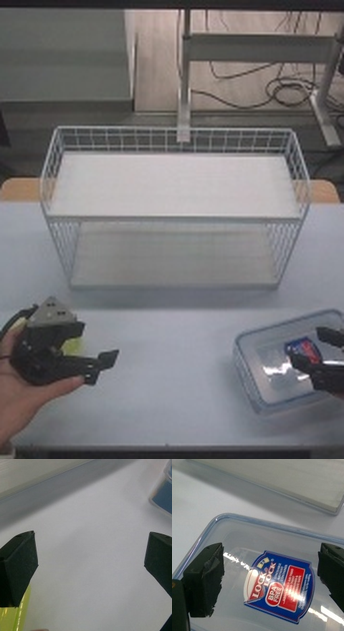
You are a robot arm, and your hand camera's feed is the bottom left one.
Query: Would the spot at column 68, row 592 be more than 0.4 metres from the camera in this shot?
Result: No.
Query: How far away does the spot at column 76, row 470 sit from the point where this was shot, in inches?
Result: 11.5 inches.
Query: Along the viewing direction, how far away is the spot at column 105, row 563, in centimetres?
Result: 22.2 centimetres.
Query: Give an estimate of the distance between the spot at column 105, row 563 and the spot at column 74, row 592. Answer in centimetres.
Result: 6.0 centimetres.
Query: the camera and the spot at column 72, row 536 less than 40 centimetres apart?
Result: Yes.
